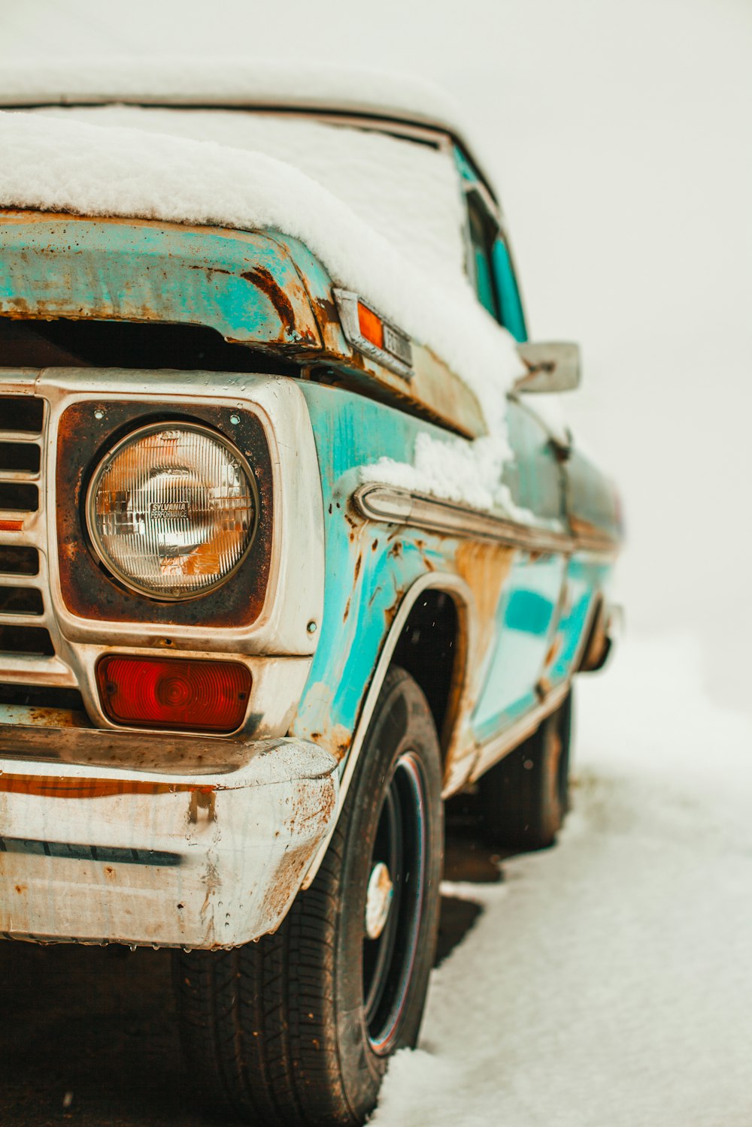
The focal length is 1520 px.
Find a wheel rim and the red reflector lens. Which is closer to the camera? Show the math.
Wheel rim: at (399, 907), depth ≈ 219.7 cm
Red reflector lens: at (174, 693), depth ≈ 168.8 cm
Compare the depths: 168.8 < 219.7
Closer to the camera: red reflector lens
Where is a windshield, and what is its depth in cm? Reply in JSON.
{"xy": [341, 166], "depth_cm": 266.5}
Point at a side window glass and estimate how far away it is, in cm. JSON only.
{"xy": [488, 255], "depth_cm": 306.2}
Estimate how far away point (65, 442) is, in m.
1.673
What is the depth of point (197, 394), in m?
1.646
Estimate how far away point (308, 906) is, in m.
1.839
